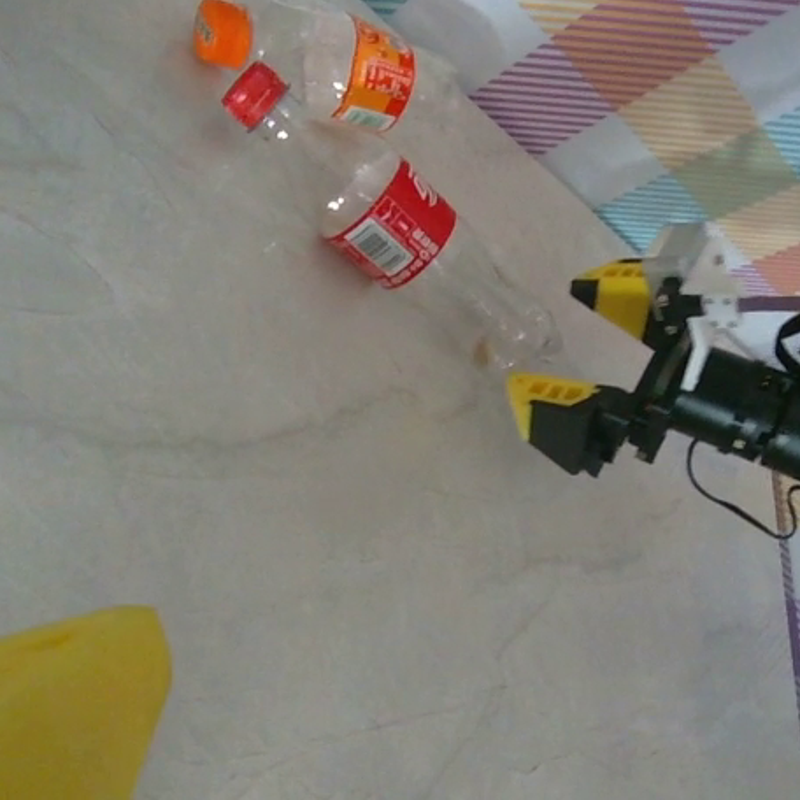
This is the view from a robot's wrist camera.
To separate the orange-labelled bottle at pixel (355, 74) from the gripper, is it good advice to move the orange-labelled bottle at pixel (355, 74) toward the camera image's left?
Yes.

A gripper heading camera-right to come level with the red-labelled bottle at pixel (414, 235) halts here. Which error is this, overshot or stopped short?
Overshot.

